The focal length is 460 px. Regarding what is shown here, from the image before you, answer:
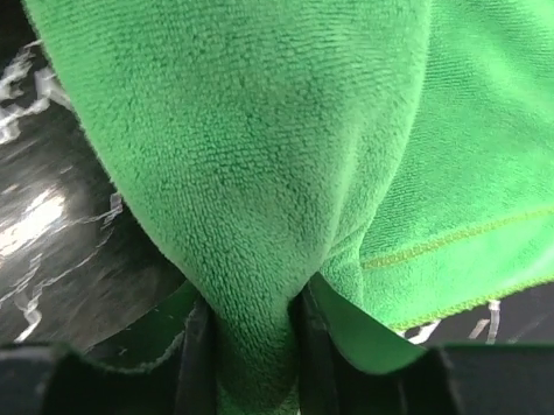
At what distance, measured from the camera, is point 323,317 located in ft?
0.303

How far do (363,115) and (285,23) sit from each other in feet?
0.091

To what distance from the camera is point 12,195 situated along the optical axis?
131mm

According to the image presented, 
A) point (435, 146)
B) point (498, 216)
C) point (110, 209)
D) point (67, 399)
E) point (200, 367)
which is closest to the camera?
point (67, 399)

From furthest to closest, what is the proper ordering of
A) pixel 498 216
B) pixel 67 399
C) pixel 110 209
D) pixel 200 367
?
pixel 498 216 > pixel 110 209 > pixel 200 367 > pixel 67 399

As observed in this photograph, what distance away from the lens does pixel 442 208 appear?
0.176 m

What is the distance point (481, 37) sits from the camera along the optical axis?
15.7 centimetres

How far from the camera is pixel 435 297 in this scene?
0.195 m

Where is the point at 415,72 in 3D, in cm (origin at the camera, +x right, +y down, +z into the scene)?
(3.3, -3.2, 10.9)

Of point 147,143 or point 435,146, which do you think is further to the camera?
point 435,146

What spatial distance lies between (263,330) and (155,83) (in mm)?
58

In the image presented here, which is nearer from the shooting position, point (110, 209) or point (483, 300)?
point (110, 209)

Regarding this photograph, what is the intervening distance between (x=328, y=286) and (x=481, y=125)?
97mm

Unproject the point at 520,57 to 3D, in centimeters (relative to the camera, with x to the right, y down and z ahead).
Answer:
(8.7, -5.4, 16.4)

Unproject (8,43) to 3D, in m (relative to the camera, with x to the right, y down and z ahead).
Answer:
(-0.072, -0.044, 0.119)

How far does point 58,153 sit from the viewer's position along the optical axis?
132 millimetres

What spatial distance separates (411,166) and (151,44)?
0.109 meters

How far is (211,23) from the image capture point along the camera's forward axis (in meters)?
0.085

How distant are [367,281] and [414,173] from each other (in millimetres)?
46

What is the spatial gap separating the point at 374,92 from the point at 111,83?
2.21 inches

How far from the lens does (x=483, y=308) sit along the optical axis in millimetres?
212

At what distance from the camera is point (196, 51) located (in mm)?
86

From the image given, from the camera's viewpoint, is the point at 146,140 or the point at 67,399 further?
the point at 146,140
